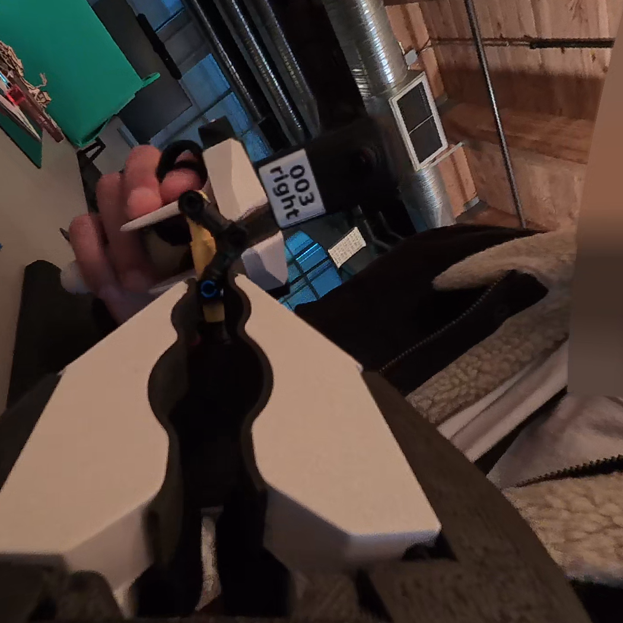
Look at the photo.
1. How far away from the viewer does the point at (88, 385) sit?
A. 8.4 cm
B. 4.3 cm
A
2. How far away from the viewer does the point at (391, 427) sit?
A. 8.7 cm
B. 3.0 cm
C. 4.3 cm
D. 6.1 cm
A
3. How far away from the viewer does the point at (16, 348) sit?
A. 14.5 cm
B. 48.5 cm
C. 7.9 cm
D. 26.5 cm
D
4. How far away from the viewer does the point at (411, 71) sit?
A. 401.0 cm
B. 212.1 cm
A
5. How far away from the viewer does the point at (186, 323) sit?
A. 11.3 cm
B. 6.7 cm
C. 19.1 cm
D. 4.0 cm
A
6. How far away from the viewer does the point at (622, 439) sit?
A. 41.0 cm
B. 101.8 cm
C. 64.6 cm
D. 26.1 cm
D
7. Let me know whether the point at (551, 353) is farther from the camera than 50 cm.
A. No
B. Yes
A
